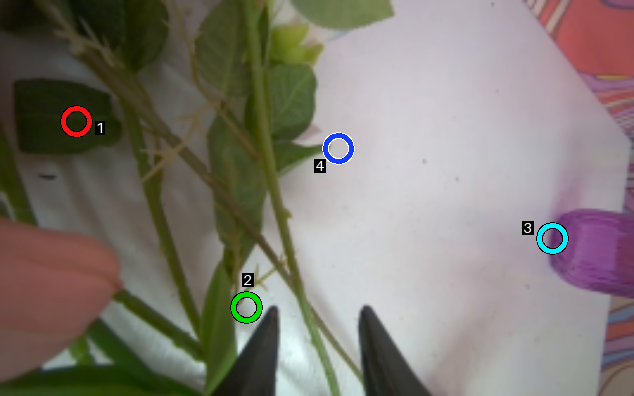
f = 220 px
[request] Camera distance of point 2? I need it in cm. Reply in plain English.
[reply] The depth of point 2 is 13.7 cm.
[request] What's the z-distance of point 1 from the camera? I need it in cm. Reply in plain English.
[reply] Point 1 lies at roughly 9.1 cm from the camera.
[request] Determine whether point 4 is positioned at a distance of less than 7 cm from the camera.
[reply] No
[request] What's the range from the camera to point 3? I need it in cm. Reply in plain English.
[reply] The estimated depth of point 3 from the camera is 31.9 cm.
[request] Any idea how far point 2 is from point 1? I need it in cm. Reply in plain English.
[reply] From point 2 to point 1 it is 11.7 cm.
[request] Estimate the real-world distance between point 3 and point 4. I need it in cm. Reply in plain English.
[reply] Measured in 3D, the distance from point 3 to point 4 is 37.0 cm.
